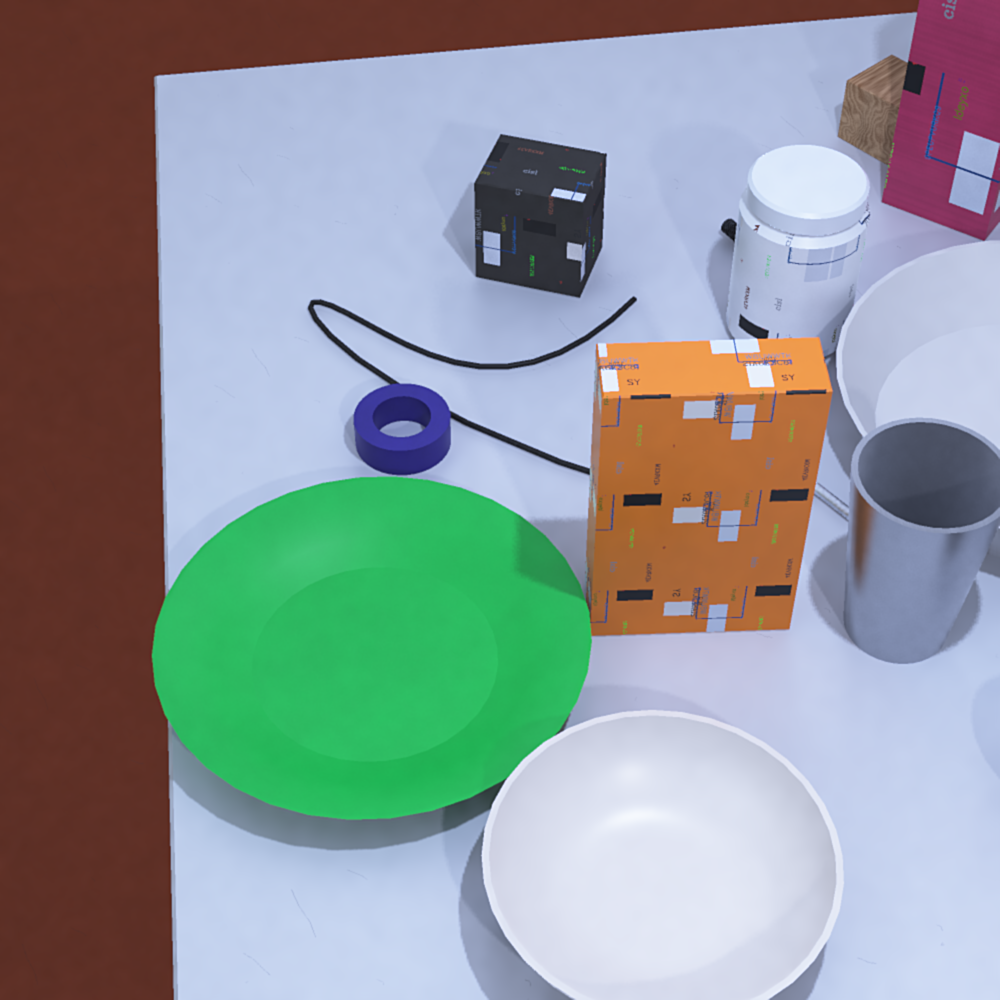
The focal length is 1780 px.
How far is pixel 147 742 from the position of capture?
5.538 feet

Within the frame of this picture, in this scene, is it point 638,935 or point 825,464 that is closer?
point 638,935

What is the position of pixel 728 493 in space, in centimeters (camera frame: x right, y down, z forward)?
(10.5, -0.3, 81.6)

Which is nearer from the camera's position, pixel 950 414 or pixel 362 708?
pixel 362 708

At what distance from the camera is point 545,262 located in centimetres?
105.4

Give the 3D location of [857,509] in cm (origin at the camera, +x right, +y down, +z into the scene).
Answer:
(16.4, 0.4, 81.7)

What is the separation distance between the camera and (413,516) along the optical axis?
923 mm

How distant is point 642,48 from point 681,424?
0.548 m

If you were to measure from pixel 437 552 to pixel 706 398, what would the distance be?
0.661 feet

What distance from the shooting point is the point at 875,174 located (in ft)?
3.771

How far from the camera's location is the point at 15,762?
5.489ft

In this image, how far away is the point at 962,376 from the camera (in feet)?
3.320

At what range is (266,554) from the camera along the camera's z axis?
90.8cm

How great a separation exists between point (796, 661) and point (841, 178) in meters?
0.273

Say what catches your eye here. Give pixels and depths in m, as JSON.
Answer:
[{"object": "box", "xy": [539, 215], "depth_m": 1.030}]

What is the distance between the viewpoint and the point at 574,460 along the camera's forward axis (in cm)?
97.3

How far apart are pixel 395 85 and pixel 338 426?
1.098 feet

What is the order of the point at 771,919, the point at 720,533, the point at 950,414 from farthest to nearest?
the point at 950,414
the point at 720,533
the point at 771,919
